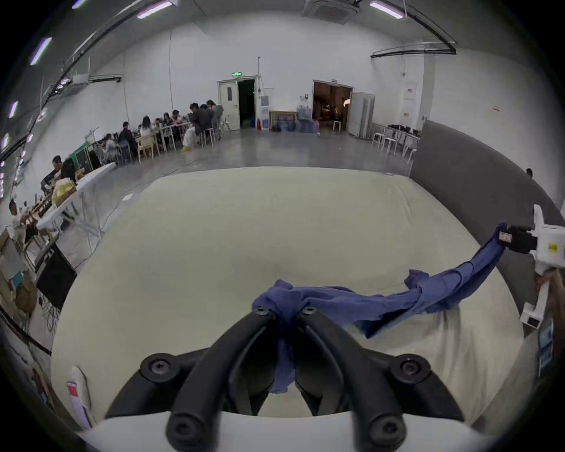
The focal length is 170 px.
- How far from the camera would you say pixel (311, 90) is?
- ~4.832 m
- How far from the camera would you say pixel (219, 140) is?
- ~4.320 m
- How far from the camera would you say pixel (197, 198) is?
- ~0.735 m
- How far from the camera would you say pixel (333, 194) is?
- ~0.763 m
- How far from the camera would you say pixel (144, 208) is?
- ~0.678 m
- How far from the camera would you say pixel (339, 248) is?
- ~0.507 m
